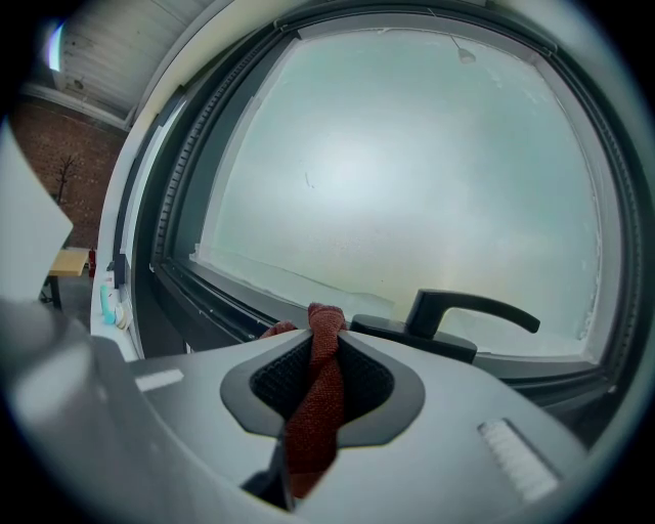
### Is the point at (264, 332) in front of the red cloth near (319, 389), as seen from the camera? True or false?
false

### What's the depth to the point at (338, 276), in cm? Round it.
Maybe 17 cm.

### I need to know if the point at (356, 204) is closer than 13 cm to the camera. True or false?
false

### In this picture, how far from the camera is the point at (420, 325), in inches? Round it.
Maybe 4 in.

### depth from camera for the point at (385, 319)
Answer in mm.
140 mm or so.

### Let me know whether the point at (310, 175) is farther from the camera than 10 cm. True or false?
true

